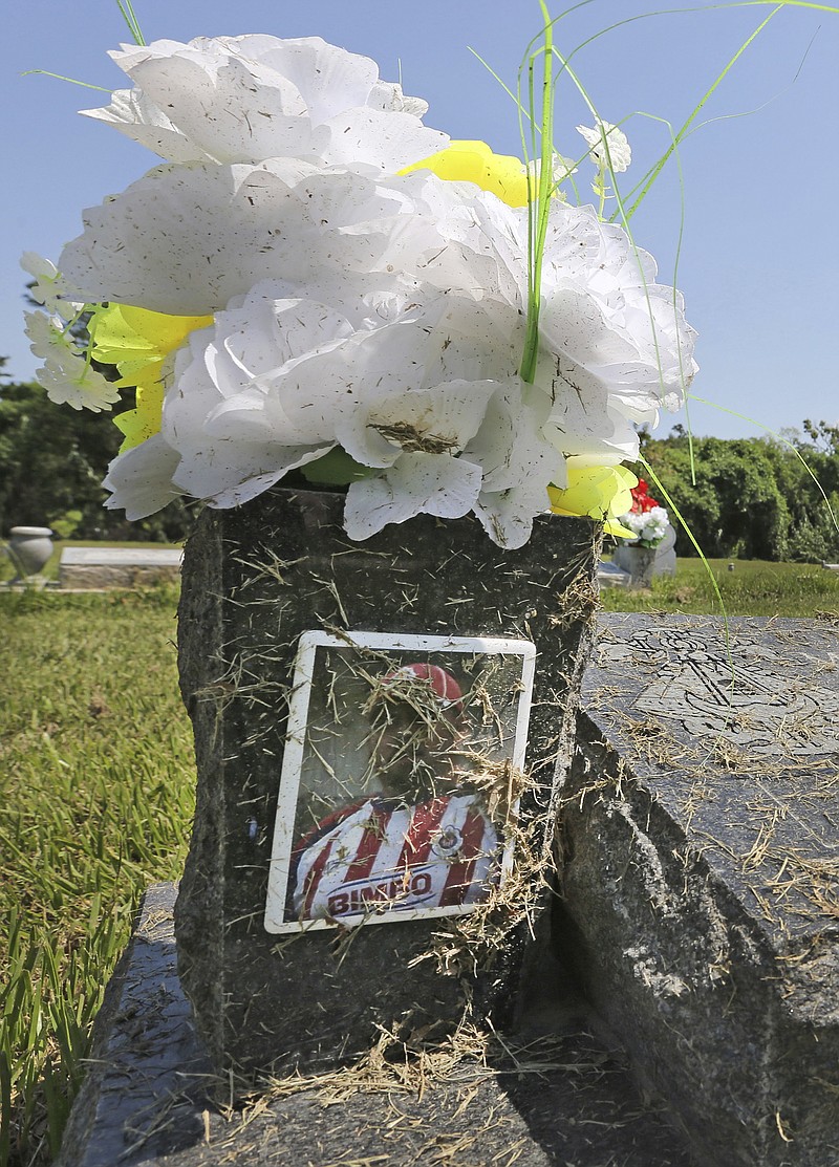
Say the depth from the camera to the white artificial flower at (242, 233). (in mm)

426 mm

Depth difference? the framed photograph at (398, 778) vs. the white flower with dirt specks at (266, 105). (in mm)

65 mm

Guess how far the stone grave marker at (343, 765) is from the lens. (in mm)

466 mm

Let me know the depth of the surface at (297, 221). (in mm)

425 mm

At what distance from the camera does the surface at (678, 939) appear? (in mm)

453 mm

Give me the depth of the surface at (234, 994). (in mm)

465 mm

